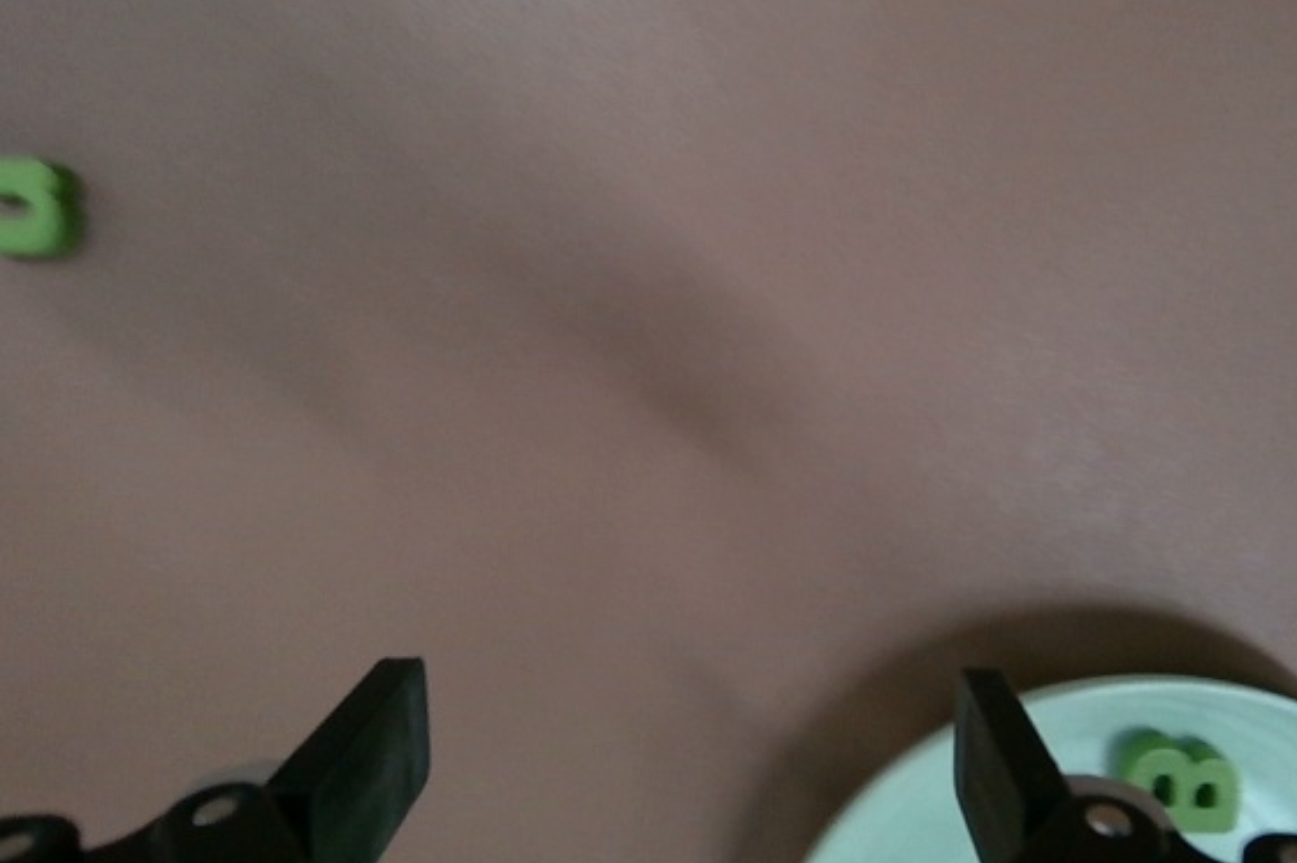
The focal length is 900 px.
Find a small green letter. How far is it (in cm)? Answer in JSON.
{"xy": [35, 212], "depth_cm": 22.6}
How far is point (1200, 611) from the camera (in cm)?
24.6
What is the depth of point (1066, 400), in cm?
23.8
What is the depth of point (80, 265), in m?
0.234
